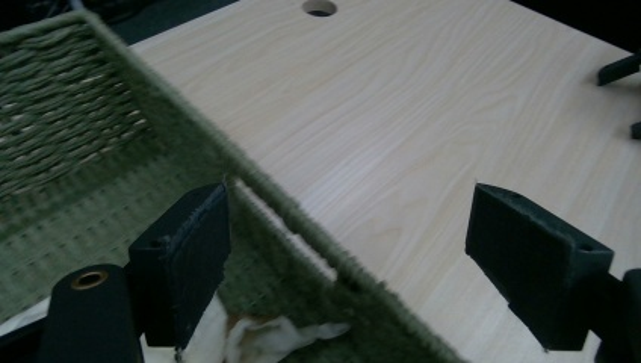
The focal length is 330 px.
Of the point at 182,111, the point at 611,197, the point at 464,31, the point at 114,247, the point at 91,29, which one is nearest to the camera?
the point at 182,111

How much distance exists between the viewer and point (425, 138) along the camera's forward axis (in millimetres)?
331

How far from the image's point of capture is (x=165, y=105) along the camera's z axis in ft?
0.64

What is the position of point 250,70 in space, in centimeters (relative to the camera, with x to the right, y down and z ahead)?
(-8.0, -12.6, 37.1)

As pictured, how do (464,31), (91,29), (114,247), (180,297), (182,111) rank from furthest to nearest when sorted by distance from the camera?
(464,31), (114,247), (91,29), (182,111), (180,297)

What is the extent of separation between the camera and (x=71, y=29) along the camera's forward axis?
0.701 ft

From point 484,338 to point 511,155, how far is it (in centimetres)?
18.5

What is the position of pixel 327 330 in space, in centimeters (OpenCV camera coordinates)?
(0.4, 9.2, 20.3)

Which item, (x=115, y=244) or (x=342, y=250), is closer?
(x=342, y=250)

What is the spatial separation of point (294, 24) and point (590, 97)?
1.230ft

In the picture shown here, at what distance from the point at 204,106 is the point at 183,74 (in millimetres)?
58

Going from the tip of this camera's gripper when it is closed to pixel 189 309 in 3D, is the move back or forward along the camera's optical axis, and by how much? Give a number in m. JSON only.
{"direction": "back", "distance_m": 0.042}

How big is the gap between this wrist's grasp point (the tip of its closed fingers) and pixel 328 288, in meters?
0.07

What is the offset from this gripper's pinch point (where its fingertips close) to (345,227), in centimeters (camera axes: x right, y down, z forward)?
(1.1, 3.0, 15.6)

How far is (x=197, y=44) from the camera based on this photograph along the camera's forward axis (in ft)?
1.28

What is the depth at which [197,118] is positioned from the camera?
16.8 centimetres

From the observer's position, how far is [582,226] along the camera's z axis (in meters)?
0.29

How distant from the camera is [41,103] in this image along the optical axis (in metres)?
0.23

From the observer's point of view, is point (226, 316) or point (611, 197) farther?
point (611, 197)

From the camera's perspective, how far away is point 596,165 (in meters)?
0.33

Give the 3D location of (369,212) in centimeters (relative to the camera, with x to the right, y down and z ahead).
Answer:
(4.1, 2.6, 27.9)

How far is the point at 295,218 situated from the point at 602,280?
0.327ft

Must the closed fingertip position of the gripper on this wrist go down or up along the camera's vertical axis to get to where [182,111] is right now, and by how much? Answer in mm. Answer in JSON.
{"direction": "up", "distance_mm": 45}

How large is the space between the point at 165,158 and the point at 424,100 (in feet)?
0.89

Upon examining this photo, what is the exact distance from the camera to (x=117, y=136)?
0.933 feet

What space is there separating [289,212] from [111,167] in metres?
0.22

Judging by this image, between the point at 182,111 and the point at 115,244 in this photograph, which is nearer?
the point at 182,111
